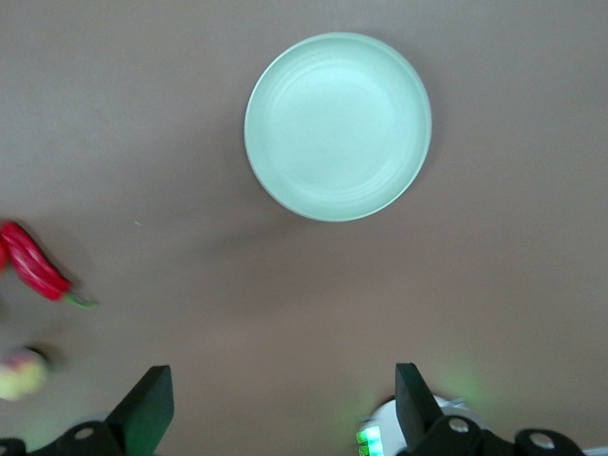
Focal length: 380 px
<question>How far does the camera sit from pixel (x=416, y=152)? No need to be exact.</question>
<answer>18 inches</answer>
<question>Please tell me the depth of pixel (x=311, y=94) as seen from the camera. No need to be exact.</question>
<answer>18 inches</answer>
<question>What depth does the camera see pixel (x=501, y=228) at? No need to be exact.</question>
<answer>20 inches</answer>
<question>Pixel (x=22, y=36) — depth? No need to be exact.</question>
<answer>18 inches</answer>
